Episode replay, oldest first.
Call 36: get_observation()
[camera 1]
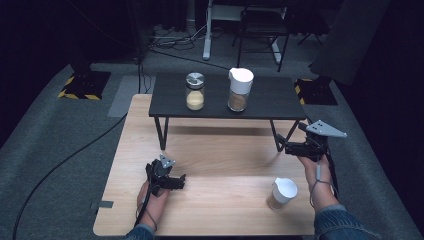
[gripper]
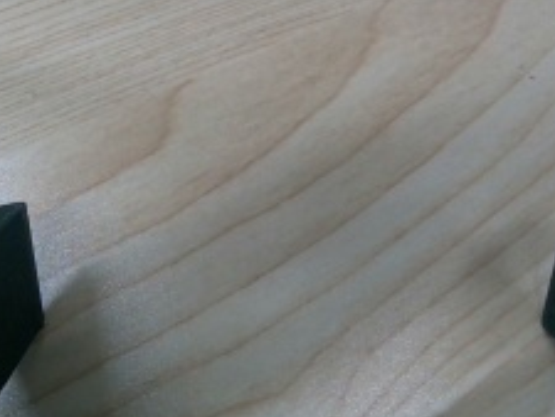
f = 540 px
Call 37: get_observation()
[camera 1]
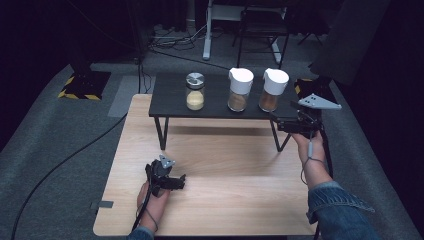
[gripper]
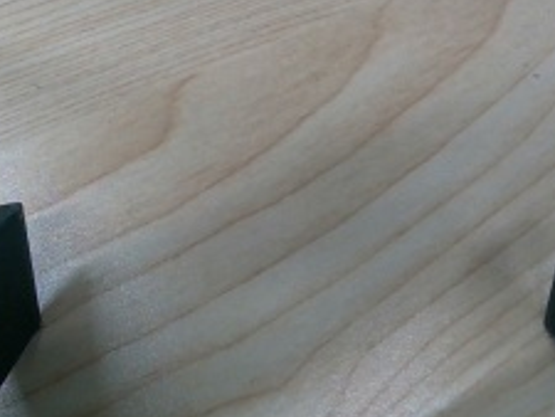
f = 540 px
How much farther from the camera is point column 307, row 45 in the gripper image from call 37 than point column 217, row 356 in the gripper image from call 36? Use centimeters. 3.4 centimeters.
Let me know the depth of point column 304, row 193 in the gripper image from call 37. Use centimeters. 11.4 centimeters.
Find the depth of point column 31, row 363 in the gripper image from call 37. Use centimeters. 9.5 centimeters.
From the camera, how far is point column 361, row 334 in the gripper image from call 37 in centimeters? 10.1 centimeters.
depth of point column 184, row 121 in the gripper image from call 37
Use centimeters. 12.0 centimeters.
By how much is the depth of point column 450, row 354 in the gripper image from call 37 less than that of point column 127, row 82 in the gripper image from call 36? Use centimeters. 2.4 centimeters.
